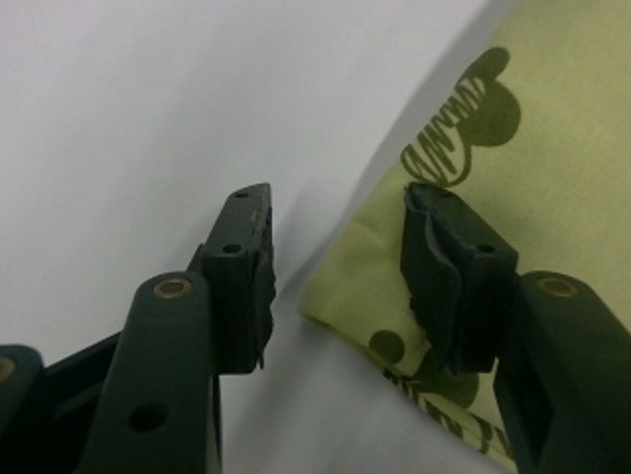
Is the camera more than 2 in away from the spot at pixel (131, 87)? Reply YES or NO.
YES.
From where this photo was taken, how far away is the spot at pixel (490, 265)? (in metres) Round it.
0.07 m.
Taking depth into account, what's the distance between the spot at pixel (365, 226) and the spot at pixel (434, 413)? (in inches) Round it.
2 in.
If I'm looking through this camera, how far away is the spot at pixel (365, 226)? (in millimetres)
99 mm.
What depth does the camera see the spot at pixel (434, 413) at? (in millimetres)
108 mm.
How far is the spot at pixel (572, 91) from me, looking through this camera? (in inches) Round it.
4 in.
